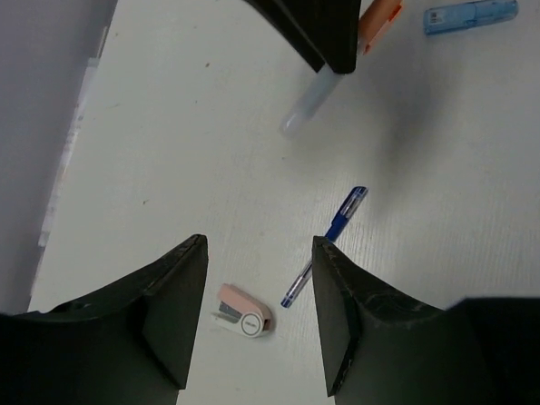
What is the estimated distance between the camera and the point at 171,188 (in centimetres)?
46.8

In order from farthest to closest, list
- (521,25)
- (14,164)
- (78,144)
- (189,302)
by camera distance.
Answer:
(78,144)
(14,164)
(521,25)
(189,302)

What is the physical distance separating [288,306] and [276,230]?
0.273 feet

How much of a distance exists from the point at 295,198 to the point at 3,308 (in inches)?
18.24

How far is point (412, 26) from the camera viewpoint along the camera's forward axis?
0.391 metres

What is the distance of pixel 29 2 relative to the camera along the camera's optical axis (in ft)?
1.686

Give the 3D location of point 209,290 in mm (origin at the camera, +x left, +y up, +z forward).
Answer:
(71, -102, 414)

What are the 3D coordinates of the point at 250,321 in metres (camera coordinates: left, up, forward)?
(0.019, -0.120, 0.360)

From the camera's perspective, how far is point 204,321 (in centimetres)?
40.7

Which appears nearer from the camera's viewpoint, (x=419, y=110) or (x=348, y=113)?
(x=419, y=110)

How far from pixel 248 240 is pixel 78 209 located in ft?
0.941

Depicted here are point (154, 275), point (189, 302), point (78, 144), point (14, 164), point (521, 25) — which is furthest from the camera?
point (78, 144)

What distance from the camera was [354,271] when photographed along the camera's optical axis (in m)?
0.101

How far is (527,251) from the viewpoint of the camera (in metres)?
0.304

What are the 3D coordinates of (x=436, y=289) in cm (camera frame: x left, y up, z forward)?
(-15.3, -8.0, 32.5)

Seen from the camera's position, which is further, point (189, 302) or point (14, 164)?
point (14, 164)

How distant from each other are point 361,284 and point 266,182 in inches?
13.01

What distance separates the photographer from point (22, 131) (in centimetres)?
52.0

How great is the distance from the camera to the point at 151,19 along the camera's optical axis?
56.0 cm

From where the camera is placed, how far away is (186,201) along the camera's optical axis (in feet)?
1.492

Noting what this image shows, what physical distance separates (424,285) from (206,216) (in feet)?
0.833

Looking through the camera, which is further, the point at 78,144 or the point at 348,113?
the point at 78,144

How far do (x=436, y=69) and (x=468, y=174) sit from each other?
0.389 feet
